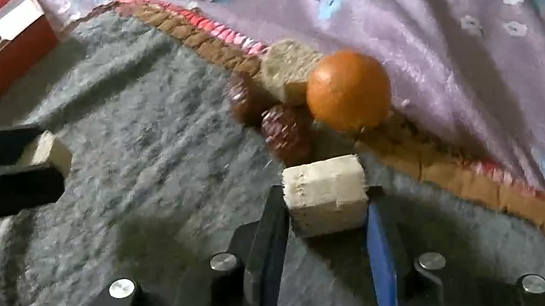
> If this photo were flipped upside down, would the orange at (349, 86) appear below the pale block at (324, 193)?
yes
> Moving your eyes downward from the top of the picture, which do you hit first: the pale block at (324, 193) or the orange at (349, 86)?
the orange
